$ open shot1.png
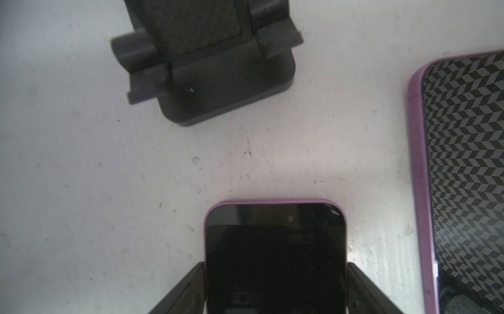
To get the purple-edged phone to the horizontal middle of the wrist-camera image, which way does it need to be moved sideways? Left
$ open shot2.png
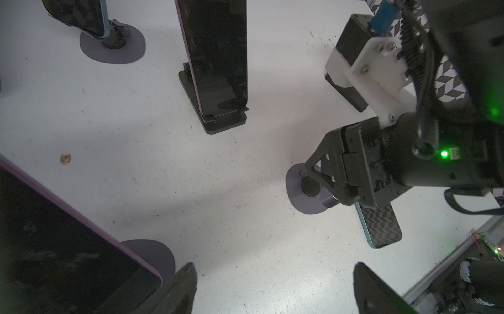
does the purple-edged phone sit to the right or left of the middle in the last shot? Left
